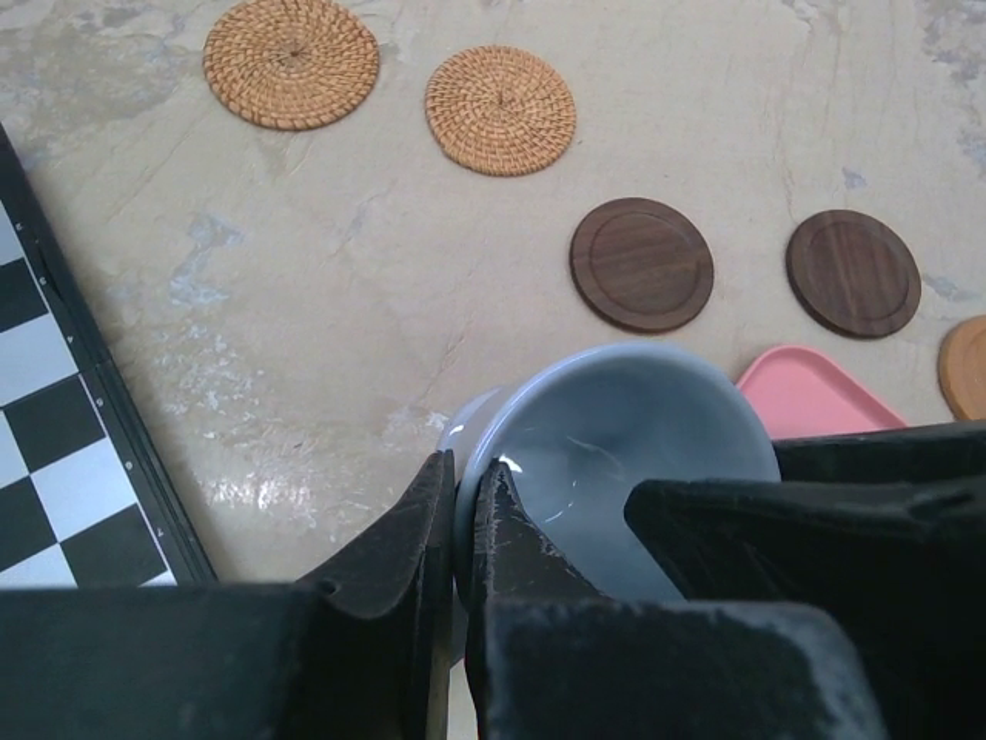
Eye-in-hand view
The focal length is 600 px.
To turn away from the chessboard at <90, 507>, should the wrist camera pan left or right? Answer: Right.
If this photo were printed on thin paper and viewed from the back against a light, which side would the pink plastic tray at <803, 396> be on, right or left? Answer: Left.
